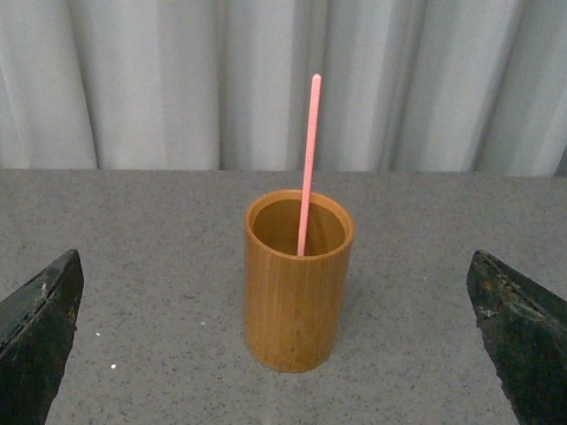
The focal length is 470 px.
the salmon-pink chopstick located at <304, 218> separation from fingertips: 28 centimeters
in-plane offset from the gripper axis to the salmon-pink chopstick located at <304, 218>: 5 centimeters to the right, then 16 centimeters down
